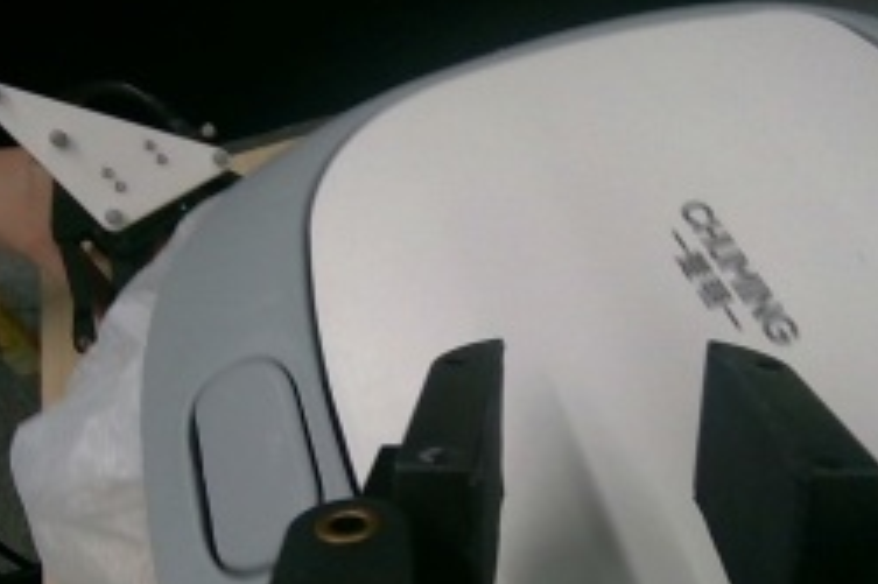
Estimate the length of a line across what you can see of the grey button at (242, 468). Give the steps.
Real span: about 2.0 cm
Endpoints: (201, 477), (308, 455)
Span in pixels = sqrt((308 - 201)^2 + (477 - 455)^2) = 109 px
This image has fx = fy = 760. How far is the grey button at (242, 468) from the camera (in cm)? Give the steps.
Distance from the camera = focal length * real span / span in pixels = 760 * 2.0 / 109 = 13.9 cm
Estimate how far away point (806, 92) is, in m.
0.17
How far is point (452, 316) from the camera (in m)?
0.14
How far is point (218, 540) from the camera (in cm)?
12.5
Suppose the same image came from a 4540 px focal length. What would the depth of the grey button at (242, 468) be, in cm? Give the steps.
Distance from the camera = focal length * real span / span in pixels = 4540 * 2.0 / 109 = 83.3 cm
